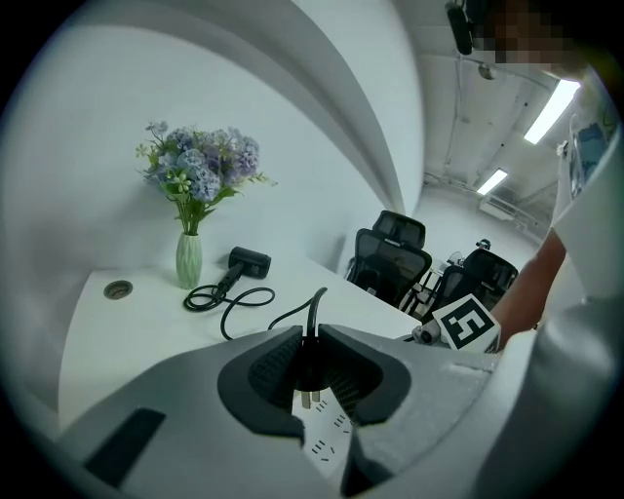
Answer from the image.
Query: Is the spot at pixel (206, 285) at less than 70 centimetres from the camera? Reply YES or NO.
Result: YES
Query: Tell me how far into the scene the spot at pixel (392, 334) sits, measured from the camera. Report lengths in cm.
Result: It's 35.3 centimetres away.
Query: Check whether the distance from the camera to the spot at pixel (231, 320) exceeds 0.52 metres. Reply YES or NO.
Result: NO
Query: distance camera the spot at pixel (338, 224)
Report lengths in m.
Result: Estimated at 0.951 metres.
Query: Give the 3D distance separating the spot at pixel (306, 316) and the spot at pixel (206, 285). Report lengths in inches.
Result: 10.3 inches or so.
